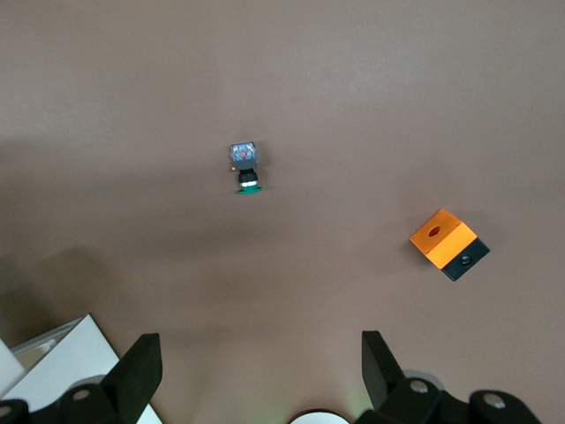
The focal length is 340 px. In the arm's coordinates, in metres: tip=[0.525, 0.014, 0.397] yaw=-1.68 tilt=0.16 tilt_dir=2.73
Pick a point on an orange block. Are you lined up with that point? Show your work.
Orange block: at (444, 236)
Going straight down, the gripper lands at: (286, 184)
Gap right in the picture ≈ 0.233 m
Gap up in the picture ≈ -0.066 m
Picture right, in the arm's axes = (cos(yaw), sin(yaw)) = (cos(-1.68), sin(-1.68)) = (-0.109, -0.994)
Picture up, in the arm's axes = (-sin(yaw), cos(yaw)) = (0.994, -0.109)
Move = gap right * picture right + gap up * picture up = 0.233 * (-0.109, -0.994) + (-0.066) * (0.994, -0.109) = (-0.091, -0.224) m
Target = tip + move = (0.525, 0.014) + (-0.091, -0.224) = (0.434, -0.210) m
Length of the move = sqrt((-0.091)^2 + (-0.224)^2) = 0.242 m
Lined up (within 0.02 m)? 0.242 >= 0.02, so no
